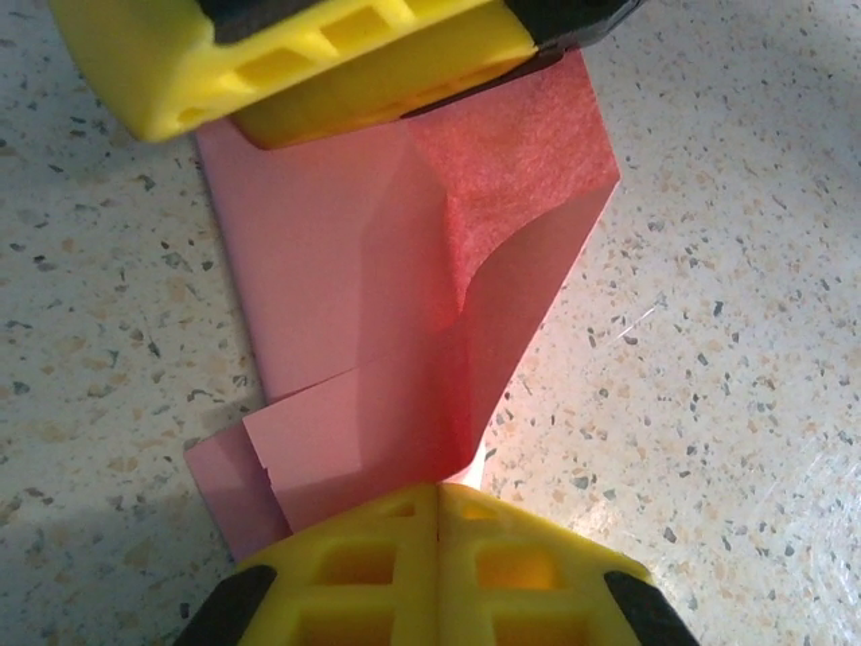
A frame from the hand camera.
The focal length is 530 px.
If the jaws kept going straight ahead, would they pass within 0.56 inches of the paper at pixel (390, 310)?
No

Estimate how much forward motion is left before the fingertips draw even with the paper at pixel (390, 310). (Unit: inches) Number only.
1.3

